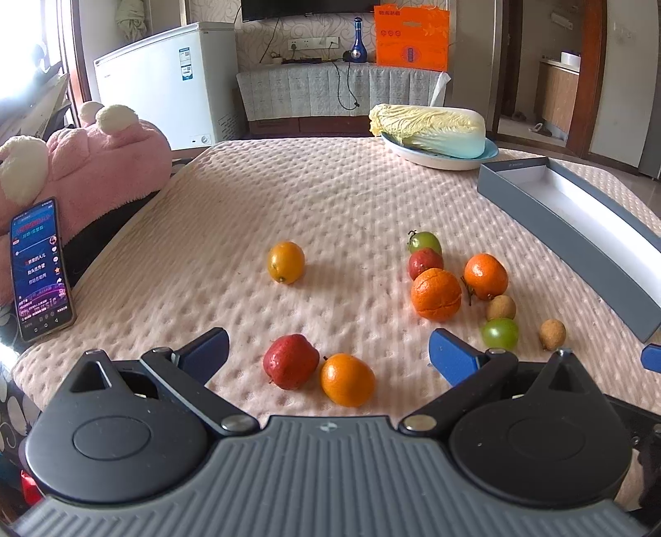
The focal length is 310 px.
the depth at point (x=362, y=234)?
314 mm
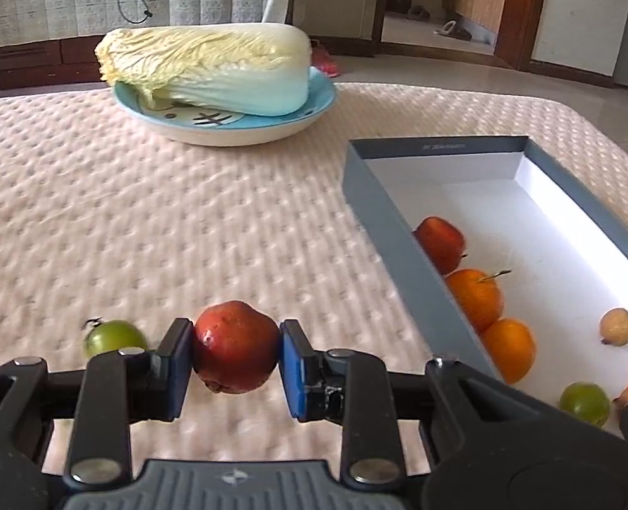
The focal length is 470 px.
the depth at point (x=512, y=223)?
336 mm
